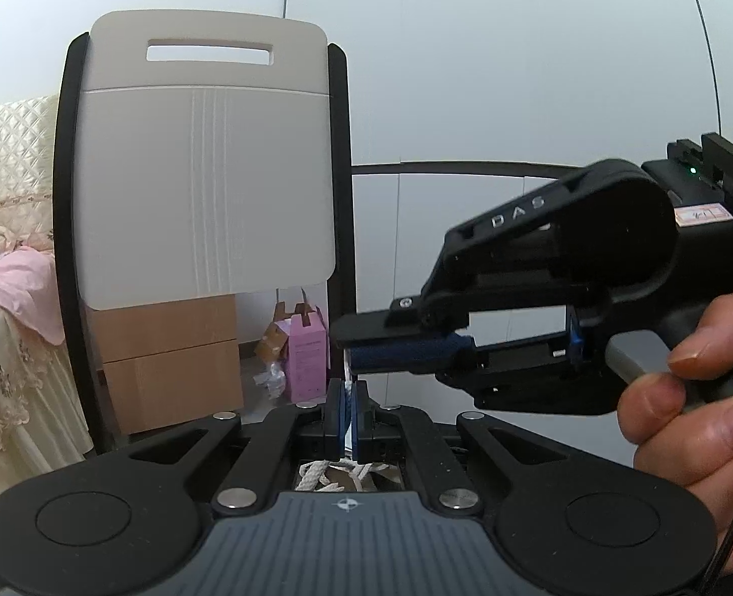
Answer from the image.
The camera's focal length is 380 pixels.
How big is the depth gap between the pink box @ (308, 357) and the chair @ (202, 163) (centimetres)?
about 86cm
How big is the depth gap between the point at (269, 350) and the point at (609, 181) (centimetres)?
about 111cm
How big is the depth gap between the point at (538, 318) and the point at (321, 446) (centimetres)?
about 53cm
How big is the depth gap between the point at (296, 31) and the point at (129, 294) (centimetres)?
about 5cm
How far from the camera would you say the point at (312, 290) is (centimetres)?
about 129cm
What is the true 3D distance from the point at (312, 290) to the pink box @ (308, 357) (centimetres)?
about 24cm
What is the direct line distance between the point at (269, 350) and the chair @ (202, 163) (centimetres)?
about 92cm
